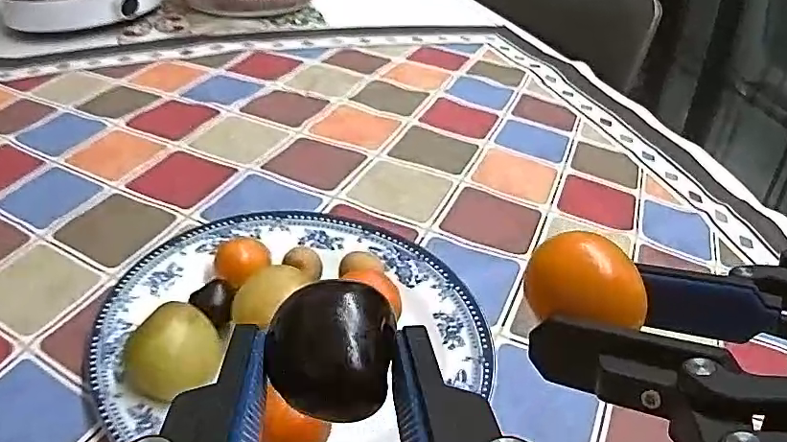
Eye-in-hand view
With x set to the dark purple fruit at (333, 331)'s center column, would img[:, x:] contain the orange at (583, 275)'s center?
yes

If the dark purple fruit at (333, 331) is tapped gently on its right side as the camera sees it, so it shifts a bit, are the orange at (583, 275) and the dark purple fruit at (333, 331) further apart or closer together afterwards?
further apart

